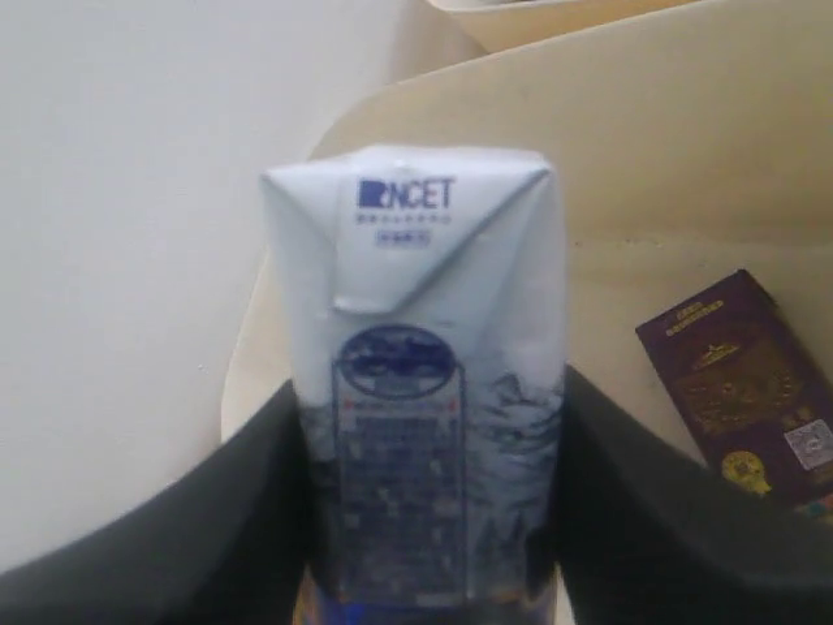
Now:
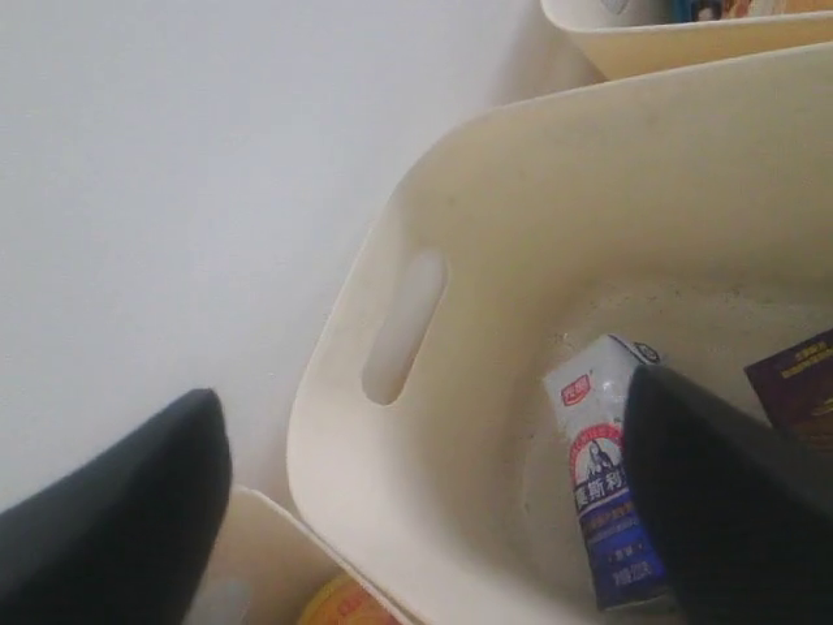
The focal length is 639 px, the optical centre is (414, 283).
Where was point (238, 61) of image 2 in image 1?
[126, 65]
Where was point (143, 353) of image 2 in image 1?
[64, 366]
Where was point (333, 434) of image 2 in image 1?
hidden
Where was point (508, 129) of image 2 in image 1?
[405, 111]
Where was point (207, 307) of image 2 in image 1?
[125, 313]
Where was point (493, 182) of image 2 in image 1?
hidden
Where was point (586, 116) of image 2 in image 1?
[474, 93]
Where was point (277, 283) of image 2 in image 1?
[195, 281]
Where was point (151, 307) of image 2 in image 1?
[66, 320]
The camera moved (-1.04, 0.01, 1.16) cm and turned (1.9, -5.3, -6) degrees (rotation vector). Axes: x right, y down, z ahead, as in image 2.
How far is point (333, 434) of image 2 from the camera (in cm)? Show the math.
Match in image 1: hidden, so can't triangulate
Depth by eye ≈ 28.2 cm
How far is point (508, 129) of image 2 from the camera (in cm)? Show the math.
Match in image 1: (405, 111)
Lens distortion: small
With the camera's turn undone = (405, 111) rotated by (-1.9, 5.3, 6) degrees = (481, 136)
Disparity in x = 481 − 508 = -27 px
Pixels from centre = 481 − 414 = 67 px
Depth = (focal length × move right − pixels from centre × move ahead) ÷ disparity = (639 × (-1.04) − 67 × 1.16) ÷ (-27) = (-664.56 − 77.72) ÷ (-27) = -742.28 ÷ (-27) = 27.5 cm
